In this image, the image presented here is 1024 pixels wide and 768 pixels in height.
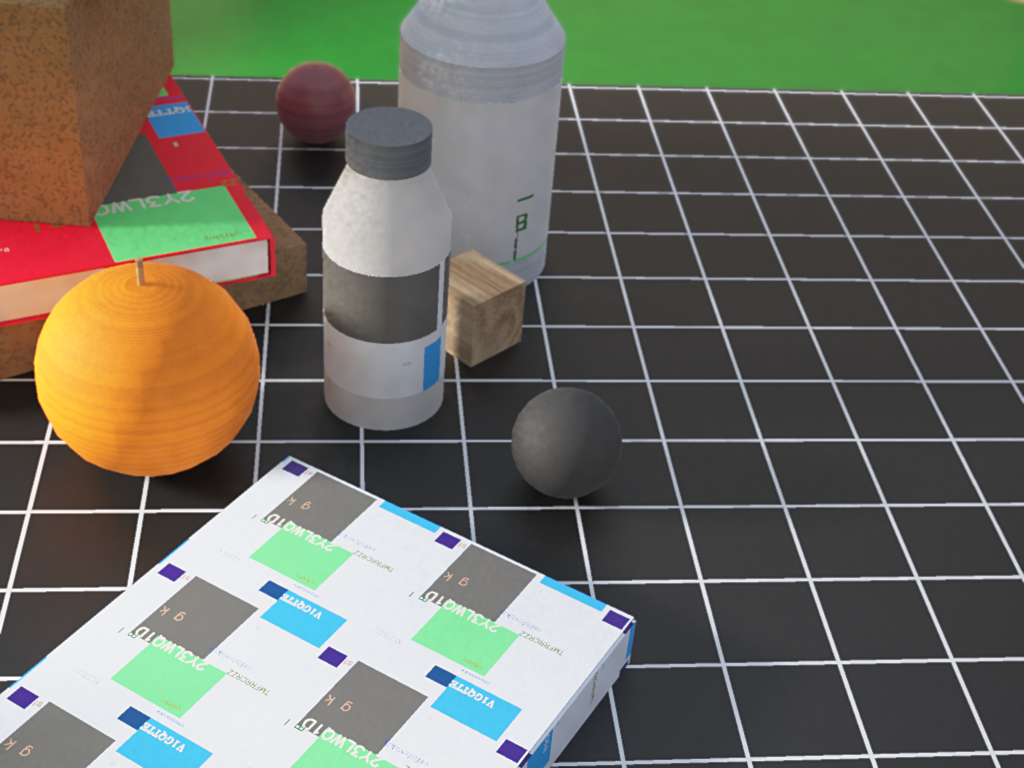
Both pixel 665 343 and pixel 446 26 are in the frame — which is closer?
pixel 446 26

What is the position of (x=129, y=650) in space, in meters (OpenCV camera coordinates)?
(-0.114, 0.079, 0.448)

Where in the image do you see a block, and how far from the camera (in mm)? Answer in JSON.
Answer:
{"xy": [482, 308], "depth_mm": 595}

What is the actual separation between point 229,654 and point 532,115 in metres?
0.263

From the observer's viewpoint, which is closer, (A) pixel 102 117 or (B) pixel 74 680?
(B) pixel 74 680

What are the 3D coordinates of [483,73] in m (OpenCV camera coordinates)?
(-0.011, -0.121, 0.588)

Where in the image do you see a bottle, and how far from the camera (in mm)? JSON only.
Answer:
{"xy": [386, 275], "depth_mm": 531}

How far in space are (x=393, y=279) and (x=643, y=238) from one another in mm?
198

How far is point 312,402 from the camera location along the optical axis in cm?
58.3

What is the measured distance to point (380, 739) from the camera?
0.428 meters

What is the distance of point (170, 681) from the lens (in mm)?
440

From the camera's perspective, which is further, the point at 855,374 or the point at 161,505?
the point at 855,374

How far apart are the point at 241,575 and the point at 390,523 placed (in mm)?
53

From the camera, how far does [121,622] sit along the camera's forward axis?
0.457 m

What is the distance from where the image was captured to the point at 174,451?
0.512 meters

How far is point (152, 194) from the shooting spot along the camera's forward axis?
615 millimetres

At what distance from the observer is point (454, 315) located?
603mm

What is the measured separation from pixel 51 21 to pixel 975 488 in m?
0.380

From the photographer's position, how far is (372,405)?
22.26 inches
